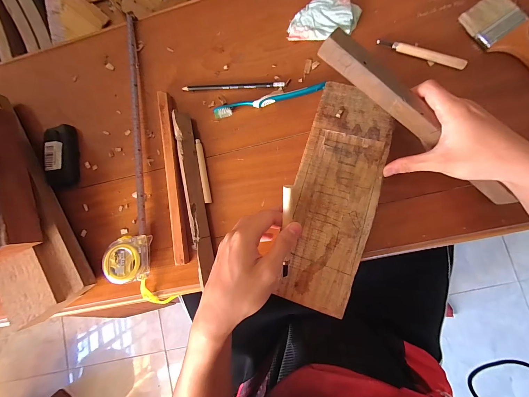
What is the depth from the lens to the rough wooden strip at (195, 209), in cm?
37.4
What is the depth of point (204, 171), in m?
0.380
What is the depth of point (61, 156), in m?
0.392
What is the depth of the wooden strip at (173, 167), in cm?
38.2
